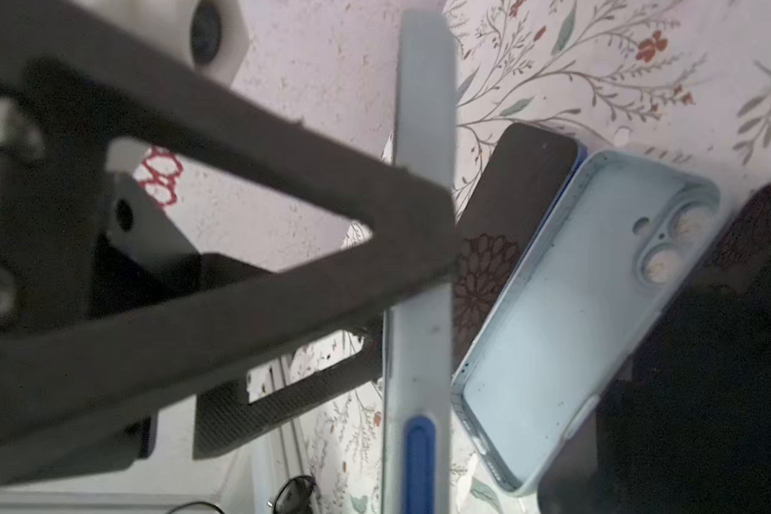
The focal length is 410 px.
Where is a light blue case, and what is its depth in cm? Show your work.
Position in the image: (580, 303)
Edges: (475, 444), (672, 168)
Apparent span = √((672 − 475)² + (444 − 168)²) = 339 px
Actual span ≈ 15.2 cm
Depth = focal length × actual span ÷ apparent span = 410 × 15.2 ÷ 339 = 18.4 cm
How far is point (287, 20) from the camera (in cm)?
40.3
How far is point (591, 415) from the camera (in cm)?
16.4
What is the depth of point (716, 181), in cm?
14.9
